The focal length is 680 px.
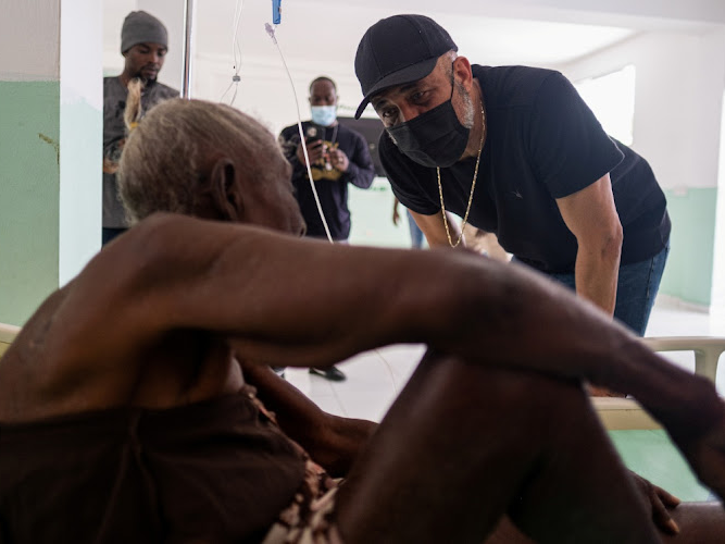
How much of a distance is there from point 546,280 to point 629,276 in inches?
49.3

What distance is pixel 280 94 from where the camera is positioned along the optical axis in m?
9.43

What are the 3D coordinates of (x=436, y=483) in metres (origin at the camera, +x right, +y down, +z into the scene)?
(0.08, 0.23, 0.74)

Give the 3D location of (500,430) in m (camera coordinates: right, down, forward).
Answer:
(0.15, 0.17, 0.73)

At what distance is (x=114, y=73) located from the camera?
8912mm

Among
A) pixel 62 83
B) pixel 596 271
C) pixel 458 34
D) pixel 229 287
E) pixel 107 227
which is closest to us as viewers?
pixel 229 287

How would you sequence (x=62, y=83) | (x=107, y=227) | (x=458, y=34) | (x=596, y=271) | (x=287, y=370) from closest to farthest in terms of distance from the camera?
(x=596, y=271) → (x=62, y=83) → (x=107, y=227) → (x=287, y=370) → (x=458, y=34)

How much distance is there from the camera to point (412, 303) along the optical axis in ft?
2.26

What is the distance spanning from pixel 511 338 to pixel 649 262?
134 centimetres

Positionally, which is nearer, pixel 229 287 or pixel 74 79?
pixel 229 287

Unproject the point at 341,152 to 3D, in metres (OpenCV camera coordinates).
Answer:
(-0.12, -0.68, 3.86)

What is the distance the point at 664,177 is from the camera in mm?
7237

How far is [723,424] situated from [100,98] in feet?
6.94

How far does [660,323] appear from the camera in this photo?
231 inches

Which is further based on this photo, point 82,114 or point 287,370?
point 287,370

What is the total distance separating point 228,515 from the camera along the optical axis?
0.81 meters

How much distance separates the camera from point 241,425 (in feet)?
2.90

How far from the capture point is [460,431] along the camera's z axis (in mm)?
733

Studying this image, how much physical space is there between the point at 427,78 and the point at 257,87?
817 centimetres

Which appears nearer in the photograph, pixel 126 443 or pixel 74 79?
pixel 126 443

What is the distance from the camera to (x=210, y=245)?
0.73m

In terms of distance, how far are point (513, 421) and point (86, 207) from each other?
187cm

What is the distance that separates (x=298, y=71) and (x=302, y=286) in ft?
30.7
